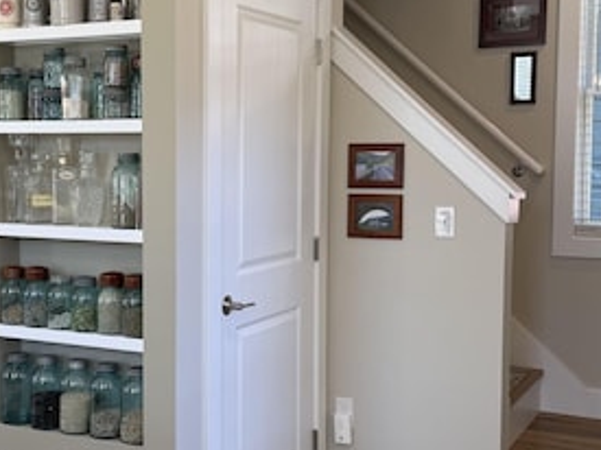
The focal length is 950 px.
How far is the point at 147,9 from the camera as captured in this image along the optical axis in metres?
2.74

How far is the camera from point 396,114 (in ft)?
11.9

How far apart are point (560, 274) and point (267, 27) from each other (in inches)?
80.5

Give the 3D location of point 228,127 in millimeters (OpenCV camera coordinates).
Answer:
(-234, -312, 3035)

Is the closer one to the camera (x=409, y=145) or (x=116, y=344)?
(x=116, y=344)

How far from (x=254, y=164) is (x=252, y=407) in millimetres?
833

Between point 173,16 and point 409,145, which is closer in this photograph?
point 173,16

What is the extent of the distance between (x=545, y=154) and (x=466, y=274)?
3.85 feet

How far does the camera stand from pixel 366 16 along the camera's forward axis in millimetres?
4344

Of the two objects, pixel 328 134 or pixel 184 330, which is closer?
pixel 184 330

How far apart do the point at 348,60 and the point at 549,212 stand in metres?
1.40

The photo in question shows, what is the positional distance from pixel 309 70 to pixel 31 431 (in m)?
1.65

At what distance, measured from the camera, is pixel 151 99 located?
9.06ft

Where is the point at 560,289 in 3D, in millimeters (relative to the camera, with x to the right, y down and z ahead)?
(1203, 300, 4545)

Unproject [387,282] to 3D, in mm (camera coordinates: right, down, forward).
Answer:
(335, 225, 3731)

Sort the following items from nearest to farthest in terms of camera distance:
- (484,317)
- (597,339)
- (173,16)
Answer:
(173,16), (484,317), (597,339)

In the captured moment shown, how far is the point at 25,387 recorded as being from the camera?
3.08 m

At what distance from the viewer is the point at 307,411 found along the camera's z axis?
371 centimetres

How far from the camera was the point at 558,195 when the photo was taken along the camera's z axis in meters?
4.51

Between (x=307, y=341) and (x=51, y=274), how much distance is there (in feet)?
3.52

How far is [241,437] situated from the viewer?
319cm

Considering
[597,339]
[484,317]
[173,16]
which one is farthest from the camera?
[597,339]

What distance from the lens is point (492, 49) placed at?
15.0 ft
